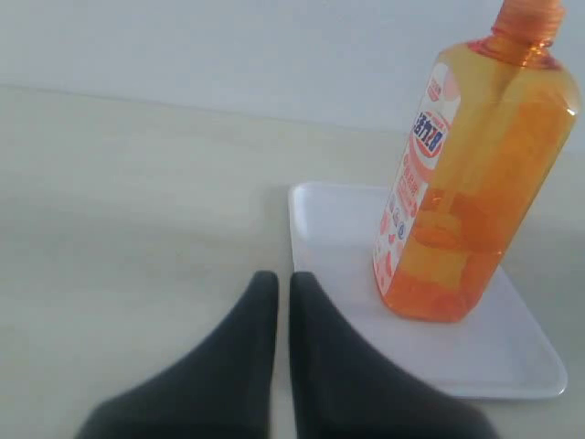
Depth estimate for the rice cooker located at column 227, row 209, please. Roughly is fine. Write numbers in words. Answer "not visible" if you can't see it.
not visible
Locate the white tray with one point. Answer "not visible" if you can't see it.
column 512, row 352
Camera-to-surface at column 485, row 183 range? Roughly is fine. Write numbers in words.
Thirty centimetres.
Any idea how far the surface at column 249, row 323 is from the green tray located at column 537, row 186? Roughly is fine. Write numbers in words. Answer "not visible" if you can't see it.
not visible
